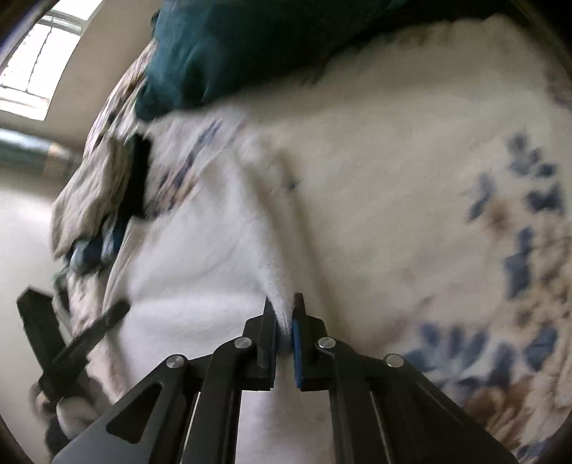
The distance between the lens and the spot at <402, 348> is 0.130m.
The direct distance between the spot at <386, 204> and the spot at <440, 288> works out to 0.077m.
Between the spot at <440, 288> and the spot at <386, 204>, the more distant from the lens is the spot at <386, 204>.
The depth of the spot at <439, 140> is 0.143m.
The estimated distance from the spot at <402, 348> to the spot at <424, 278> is 0.054m.
